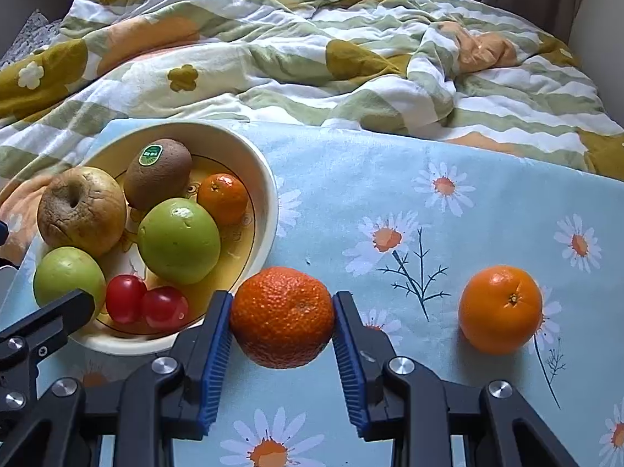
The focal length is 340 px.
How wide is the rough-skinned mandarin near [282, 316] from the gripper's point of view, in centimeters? 3.4 centimeters
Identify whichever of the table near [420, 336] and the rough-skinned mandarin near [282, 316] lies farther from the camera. the table
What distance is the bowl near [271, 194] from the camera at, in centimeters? 22.6 centimeters
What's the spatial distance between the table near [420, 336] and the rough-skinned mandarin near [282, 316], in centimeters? 14.1 centimeters
